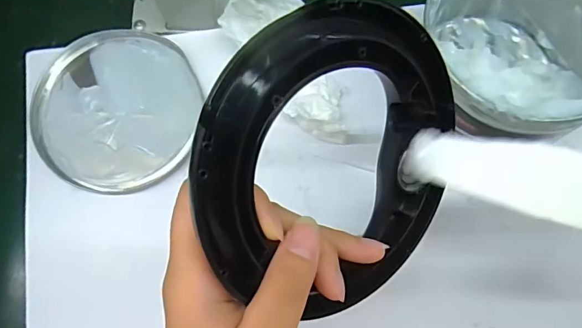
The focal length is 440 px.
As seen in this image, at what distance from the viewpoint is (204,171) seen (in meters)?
0.15

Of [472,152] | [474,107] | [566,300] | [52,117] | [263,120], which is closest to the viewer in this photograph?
[263,120]

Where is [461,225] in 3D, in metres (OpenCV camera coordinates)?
(0.125, 0.045, 0.310)

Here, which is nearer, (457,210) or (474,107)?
(474,107)

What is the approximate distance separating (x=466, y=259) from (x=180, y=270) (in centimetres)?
22.3

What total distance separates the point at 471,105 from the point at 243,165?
15.2 centimetres

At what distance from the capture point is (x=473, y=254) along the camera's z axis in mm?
308

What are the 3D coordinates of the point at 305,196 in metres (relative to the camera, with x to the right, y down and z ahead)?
(0.012, 0.026, 0.341)

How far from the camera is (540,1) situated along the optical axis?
0.32 m

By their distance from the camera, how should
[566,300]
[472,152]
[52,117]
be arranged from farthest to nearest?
[52,117]
[566,300]
[472,152]

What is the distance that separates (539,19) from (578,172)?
0.19 metres

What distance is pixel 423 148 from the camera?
0.19 metres

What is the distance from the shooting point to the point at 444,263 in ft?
1.01

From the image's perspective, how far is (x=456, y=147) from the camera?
7.47 inches

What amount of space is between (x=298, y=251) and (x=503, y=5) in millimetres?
281

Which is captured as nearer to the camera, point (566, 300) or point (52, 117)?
point (566, 300)

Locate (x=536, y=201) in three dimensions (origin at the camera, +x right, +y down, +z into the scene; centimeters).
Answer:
(11.2, 1.7, 19.2)

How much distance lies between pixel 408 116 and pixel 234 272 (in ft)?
0.35

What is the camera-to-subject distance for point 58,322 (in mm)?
334

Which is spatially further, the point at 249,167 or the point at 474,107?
the point at 474,107

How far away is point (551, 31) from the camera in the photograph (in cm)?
33.2

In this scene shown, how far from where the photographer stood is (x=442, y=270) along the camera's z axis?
1.014 ft

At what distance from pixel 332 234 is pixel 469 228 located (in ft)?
0.52
